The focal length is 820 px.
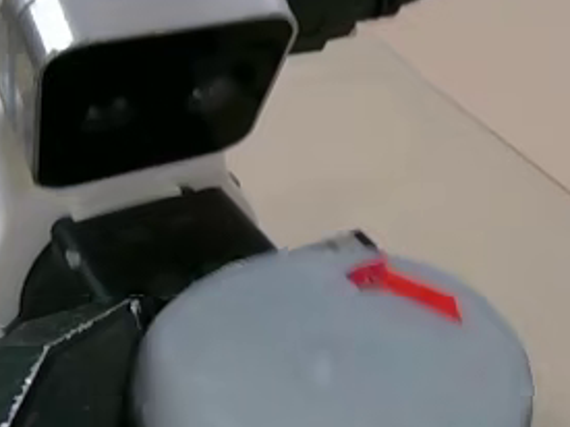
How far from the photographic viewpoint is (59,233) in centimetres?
15.4

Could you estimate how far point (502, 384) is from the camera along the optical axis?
8.9cm

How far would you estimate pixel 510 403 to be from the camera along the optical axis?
8.7 centimetres

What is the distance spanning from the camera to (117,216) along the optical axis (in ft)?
0.51

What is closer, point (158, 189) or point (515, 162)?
point (158, 189)

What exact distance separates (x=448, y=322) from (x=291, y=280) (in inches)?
0.81

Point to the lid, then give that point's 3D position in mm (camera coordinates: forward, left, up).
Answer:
[328,384], at (88, -5, -19)

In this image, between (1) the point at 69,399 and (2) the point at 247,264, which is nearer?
(1) the point at 69,399

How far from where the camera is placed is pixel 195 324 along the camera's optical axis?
0.10 m

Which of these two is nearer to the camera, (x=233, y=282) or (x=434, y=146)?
(x=233, y=282)

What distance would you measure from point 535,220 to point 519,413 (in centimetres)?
30.6

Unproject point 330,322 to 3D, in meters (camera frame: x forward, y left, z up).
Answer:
(0.096, -0.006, -0.013)

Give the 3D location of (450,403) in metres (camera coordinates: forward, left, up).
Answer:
(0.087, -0.018, -0.021)

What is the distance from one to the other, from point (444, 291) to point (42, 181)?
0.234 ft

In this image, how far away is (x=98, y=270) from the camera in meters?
0.14

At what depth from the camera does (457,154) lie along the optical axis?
430mm

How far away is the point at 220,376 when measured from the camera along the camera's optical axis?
91 mm

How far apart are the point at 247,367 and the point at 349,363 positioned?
0.037 ft
